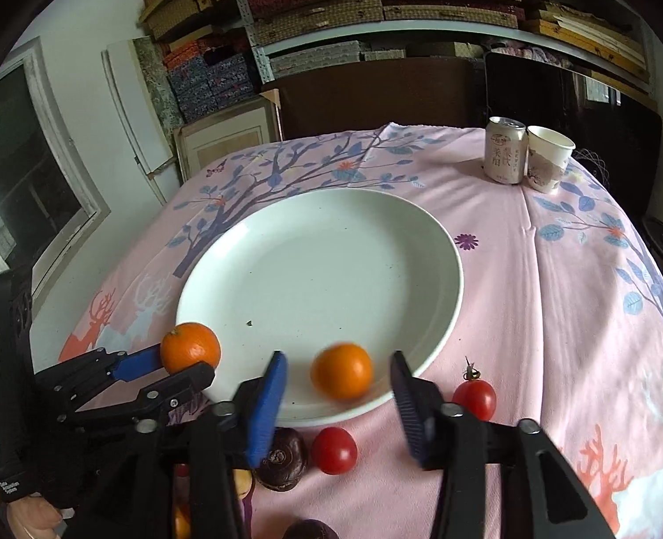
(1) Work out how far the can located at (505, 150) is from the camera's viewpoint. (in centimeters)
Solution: 29 centimeters
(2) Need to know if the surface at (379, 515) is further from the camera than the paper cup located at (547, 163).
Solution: no
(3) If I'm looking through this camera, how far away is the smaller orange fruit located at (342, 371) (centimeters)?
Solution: 15 centimeters
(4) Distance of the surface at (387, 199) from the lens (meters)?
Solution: 0.28 meters
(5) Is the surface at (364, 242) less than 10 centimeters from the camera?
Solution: no
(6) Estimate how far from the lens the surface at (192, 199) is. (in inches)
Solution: 20 inches
